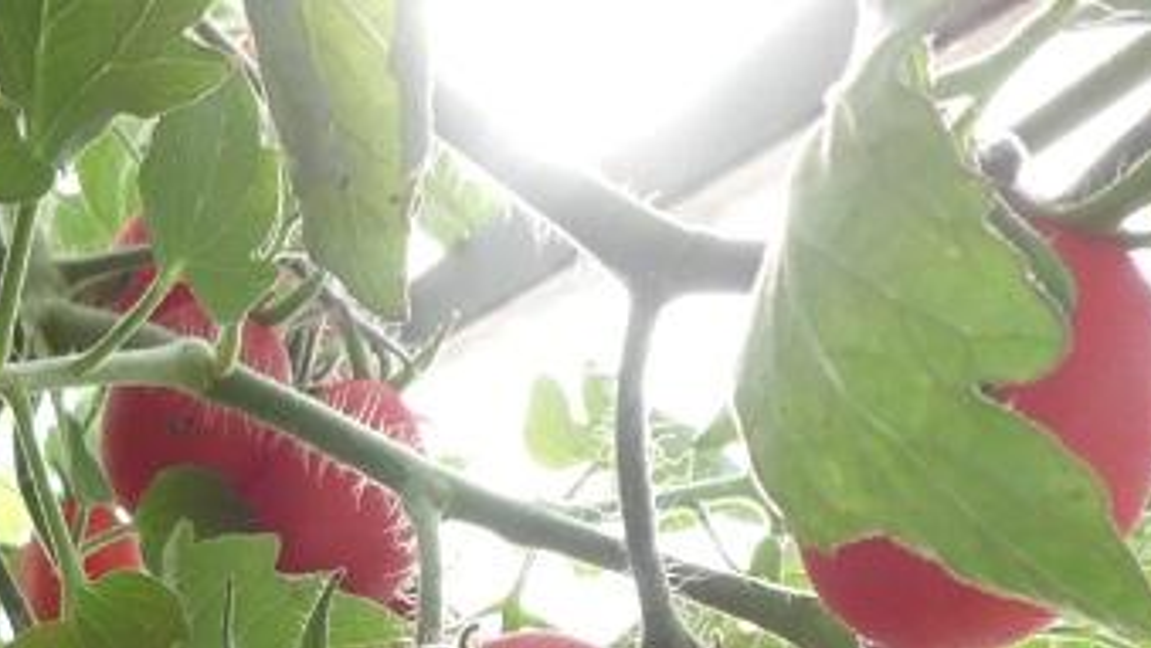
**How far is the glossy red fruit seen at (1071, 412) from where the picture was taken, in centimeters?**
33.7

**how far is the glossy red fruit seen at (1071, 412) from the green leaf seen at (921, 364) in real life
[centimeters]**
3.7

**I'd like the distance from the camera to the green leaf seen at (921, 364). [centimeters]**
30.6

